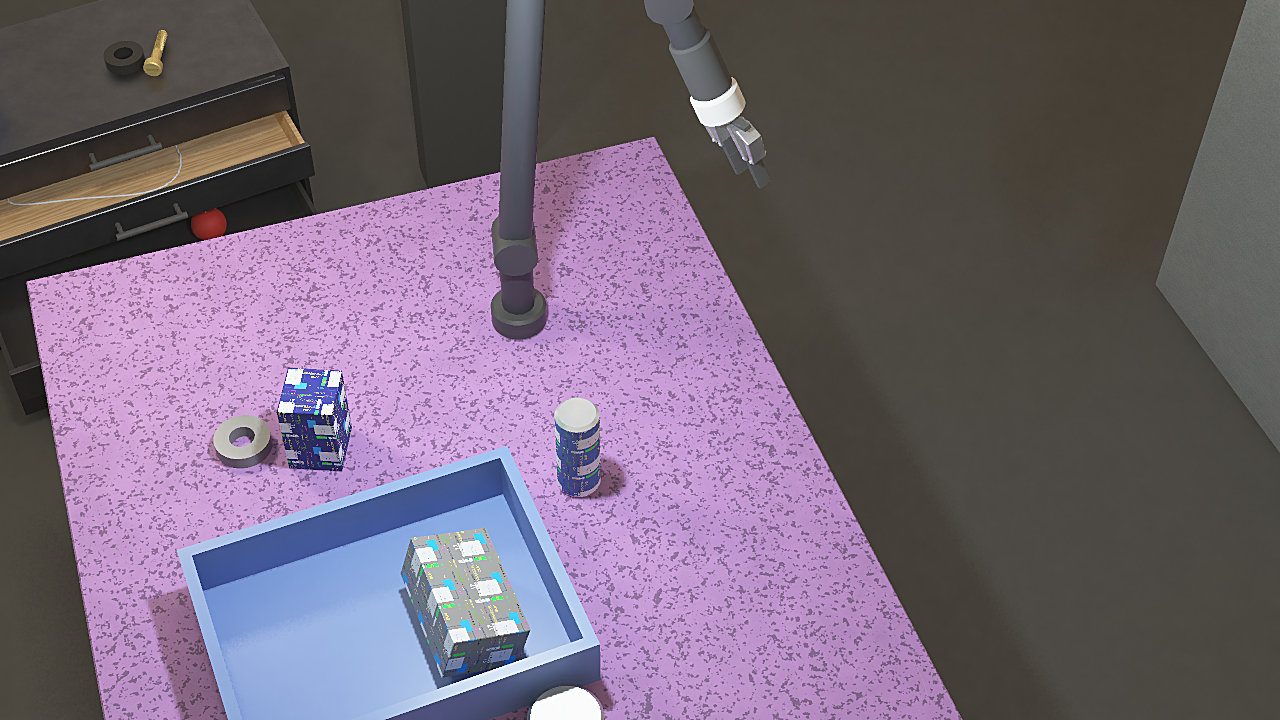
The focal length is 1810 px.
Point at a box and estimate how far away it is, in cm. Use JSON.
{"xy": [464, 602], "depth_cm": 201.5}
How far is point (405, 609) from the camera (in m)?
2.102
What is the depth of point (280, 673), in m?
2.044
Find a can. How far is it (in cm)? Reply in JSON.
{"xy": [578, 446], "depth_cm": 213.4}
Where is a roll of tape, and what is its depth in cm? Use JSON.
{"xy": [237, 431], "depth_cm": 226.1}
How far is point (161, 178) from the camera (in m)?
3.105
